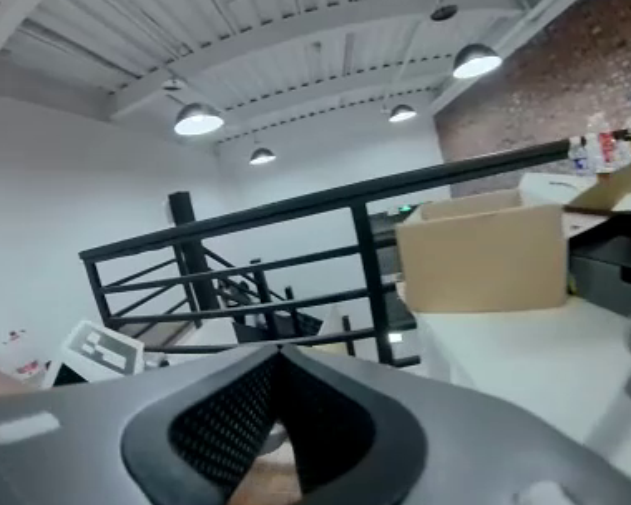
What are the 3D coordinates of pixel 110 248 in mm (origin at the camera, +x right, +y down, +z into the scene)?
(-1018, 4, 1016)

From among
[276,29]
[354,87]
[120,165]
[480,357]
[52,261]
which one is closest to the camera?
[480,357]

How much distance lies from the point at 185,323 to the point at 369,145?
17.916 feet

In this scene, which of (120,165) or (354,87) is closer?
(120,165)

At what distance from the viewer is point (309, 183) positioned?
5.955 metres

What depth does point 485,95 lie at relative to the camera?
11.447 feet

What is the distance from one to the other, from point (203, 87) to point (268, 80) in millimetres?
1059

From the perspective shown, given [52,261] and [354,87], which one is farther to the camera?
[354,87]

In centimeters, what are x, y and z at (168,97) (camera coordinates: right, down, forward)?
(-220.3, -233.8, 296.4)

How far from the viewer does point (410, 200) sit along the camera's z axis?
6.173 metres

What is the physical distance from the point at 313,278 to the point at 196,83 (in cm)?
495.5

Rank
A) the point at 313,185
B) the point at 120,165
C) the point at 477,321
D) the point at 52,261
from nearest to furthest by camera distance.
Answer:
the point at 477,321, the point at 52,261, the point at 120,165, the point at 313,185

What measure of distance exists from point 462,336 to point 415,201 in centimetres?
649.5

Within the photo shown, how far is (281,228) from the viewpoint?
20.565 feet

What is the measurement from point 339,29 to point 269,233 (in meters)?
4.844

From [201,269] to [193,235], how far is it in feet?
4.438

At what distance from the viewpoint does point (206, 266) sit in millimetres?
2253

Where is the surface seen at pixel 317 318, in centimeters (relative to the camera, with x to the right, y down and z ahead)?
(7.2, 159.3, 606.9)

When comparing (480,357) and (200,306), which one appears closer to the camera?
(480,357)

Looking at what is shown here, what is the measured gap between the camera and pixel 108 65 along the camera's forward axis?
69.77 inches

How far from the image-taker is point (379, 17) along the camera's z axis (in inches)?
78.62

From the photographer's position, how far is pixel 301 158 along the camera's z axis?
5817 mm

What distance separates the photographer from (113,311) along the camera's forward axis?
96.16 inches
